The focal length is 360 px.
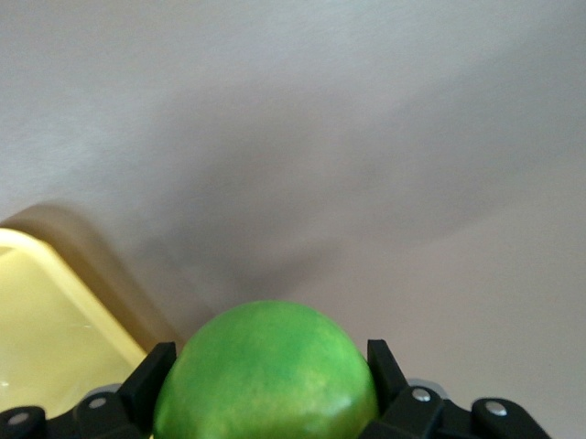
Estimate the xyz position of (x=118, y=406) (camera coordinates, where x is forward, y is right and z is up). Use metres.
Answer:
(0.105, -0.053, -0.056)

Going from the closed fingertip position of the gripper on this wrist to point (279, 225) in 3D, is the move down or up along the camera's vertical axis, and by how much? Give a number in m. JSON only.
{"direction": "up", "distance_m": 0.056}

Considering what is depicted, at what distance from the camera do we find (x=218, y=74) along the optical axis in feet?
0.754

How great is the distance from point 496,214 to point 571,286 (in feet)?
0.356

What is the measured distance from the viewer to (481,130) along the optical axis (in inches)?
9.79

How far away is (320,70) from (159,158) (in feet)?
0.418

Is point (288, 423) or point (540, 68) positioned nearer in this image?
point (288, 423)

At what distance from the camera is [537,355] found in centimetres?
33.9

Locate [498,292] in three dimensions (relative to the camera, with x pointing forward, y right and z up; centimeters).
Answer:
(30.7, 17.8, -6.2)

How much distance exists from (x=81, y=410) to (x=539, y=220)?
0.316 m

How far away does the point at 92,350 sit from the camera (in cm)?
31.8

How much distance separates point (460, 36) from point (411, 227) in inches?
5.33

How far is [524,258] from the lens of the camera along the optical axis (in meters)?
0.293

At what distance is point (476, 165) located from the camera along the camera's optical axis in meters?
0.259

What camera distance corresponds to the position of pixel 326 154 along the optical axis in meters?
0.254

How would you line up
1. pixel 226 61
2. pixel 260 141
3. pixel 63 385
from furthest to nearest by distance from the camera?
pixel 63 385 > pixel 260 141 > pixel 226 61

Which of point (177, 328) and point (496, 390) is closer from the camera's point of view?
point (177, 328)

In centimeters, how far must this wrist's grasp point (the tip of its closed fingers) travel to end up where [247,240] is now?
12.8

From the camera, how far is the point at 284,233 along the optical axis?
27.9 centimetres

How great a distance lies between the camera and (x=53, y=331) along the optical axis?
309 mm

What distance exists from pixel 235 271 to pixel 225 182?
77 mm

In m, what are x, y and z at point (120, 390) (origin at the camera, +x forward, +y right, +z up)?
(0.115, -0.057, -0.056)

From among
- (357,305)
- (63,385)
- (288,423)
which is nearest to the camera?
(288,423)

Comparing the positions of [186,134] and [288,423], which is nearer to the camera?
[288,423]

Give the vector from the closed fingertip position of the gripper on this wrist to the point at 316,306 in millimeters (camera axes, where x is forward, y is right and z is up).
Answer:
(145, 29, -15)

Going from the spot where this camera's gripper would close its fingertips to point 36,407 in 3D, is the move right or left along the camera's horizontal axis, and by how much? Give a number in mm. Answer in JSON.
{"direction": "left", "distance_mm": 65}

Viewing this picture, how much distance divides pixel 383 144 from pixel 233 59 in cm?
11.6
